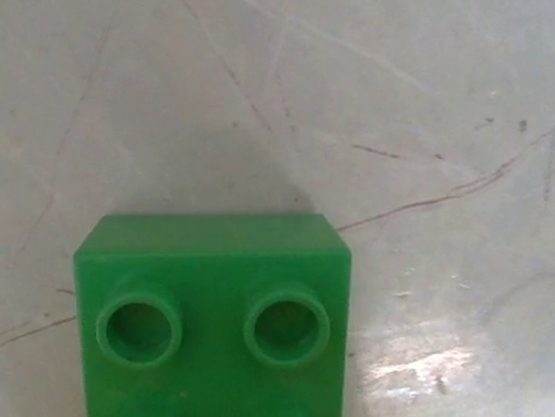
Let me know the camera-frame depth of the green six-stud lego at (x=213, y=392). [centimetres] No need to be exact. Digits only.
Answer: 7
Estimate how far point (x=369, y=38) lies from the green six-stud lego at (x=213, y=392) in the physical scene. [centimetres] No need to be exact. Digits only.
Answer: 5
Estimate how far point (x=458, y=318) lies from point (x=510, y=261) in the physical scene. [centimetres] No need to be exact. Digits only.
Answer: 1
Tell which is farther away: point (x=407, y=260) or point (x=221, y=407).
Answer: point (x=407, y=260)
